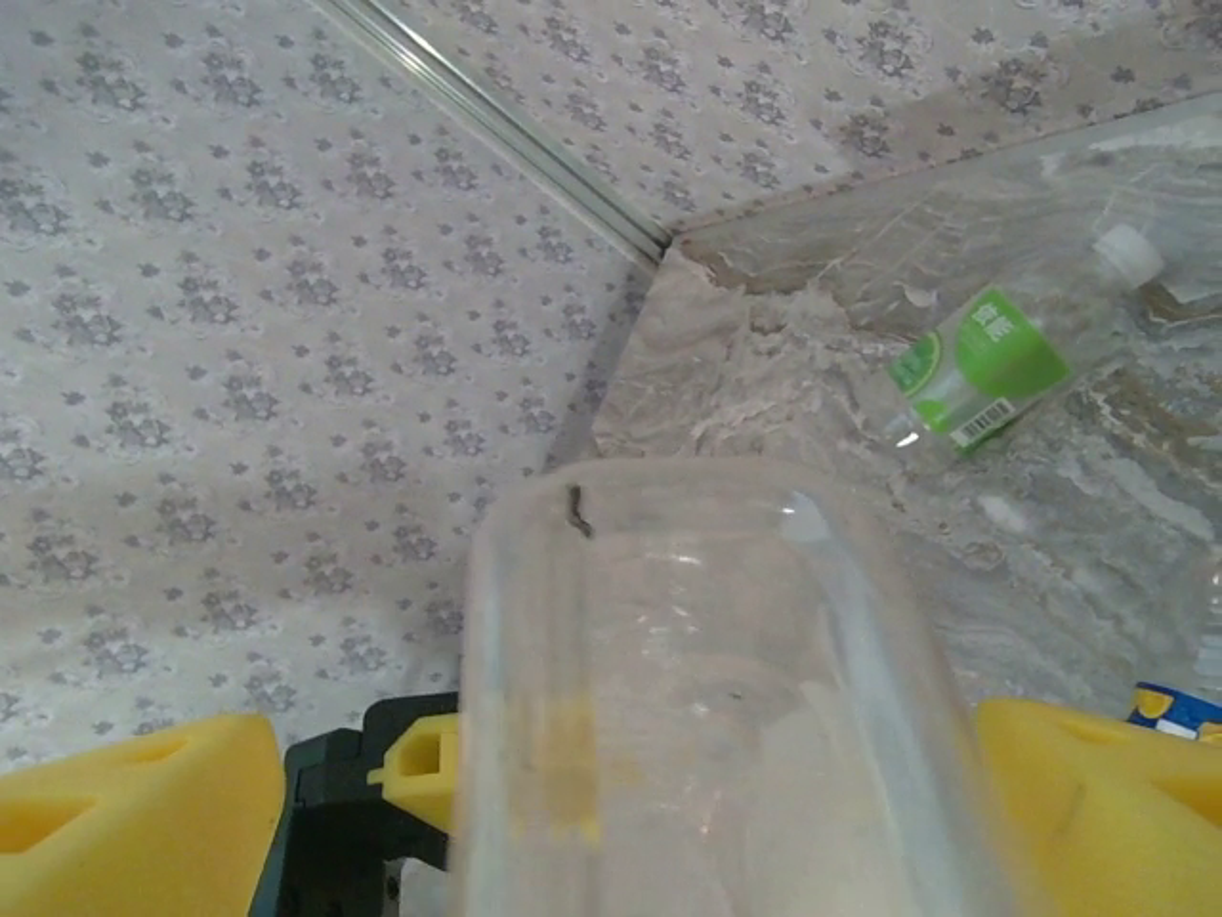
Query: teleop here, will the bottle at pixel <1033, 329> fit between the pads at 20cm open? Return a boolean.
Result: true
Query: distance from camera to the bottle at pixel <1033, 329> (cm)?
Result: 38cm
